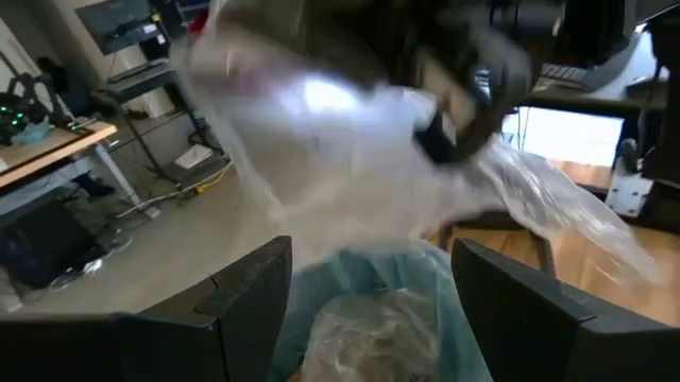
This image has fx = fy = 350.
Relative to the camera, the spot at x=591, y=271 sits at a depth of 55.1 cm.
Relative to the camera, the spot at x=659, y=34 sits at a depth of 39.8 cm.
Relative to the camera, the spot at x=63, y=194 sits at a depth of 249.3 cm.
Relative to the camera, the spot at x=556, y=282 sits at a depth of 7.4 cm.
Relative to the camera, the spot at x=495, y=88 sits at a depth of 13.9 cm.
